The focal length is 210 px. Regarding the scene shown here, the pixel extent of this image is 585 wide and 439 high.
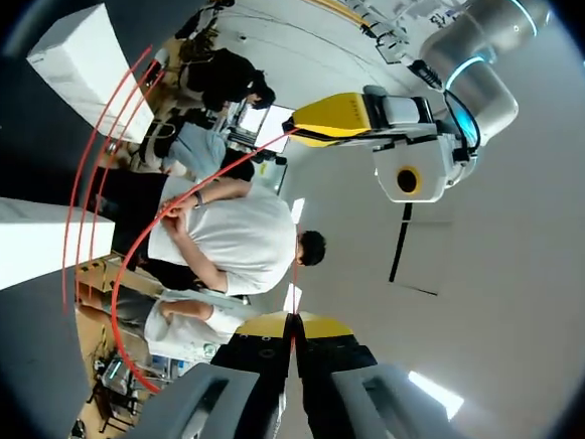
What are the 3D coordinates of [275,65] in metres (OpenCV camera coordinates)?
(-0.250, -2.192, 2.448)

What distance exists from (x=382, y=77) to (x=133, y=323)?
3526 mm

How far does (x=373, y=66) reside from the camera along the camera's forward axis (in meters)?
2.04

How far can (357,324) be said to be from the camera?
6.546 ft

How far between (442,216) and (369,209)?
109.5cm

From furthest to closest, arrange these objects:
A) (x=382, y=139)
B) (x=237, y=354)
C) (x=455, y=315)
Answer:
(x=455, y=315)
(x=382, y=139)
(x=237, y=354)

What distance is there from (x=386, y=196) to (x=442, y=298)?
1356 millimetres

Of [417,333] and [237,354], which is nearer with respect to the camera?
[237,354]

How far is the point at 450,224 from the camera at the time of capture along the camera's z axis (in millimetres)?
1371

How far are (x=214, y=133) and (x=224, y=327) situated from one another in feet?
3.65

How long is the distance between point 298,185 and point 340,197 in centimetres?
214.0

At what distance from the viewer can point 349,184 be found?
314.8cm

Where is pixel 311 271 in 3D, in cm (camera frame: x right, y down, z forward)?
(31.2, 84.9, 339.9)

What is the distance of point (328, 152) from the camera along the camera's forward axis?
14.407 ft

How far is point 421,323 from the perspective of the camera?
131.9 cm

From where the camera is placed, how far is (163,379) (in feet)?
5.36

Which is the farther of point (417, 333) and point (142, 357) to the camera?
point (142, 357)

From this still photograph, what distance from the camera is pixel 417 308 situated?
1.42 metres

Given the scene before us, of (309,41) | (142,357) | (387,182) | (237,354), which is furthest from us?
(142,357)

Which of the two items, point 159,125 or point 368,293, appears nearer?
point 159,125

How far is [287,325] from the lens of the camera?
0.09 meters

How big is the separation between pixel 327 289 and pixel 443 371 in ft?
6.42

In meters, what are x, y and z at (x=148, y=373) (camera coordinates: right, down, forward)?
(-2.486, 2.626, 2.272)
